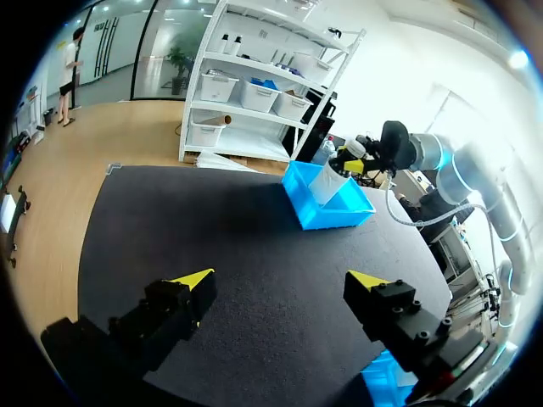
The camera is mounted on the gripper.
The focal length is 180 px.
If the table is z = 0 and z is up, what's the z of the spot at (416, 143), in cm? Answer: About 29.4 cm.
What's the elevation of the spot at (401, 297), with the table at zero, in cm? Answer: About 23.2 cm.
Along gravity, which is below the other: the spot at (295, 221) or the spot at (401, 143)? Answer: The spot at (295, 221).
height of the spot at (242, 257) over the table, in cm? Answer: About 0.0 cm.
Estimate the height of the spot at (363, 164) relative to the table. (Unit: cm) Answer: About 18.2 cm.
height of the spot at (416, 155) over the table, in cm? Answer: About 27.1 cm.
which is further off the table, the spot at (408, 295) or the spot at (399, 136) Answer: The spot at (399, 136).
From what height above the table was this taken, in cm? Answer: About 27.5 cm.
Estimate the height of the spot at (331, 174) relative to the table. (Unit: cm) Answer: About 12.0 cm.
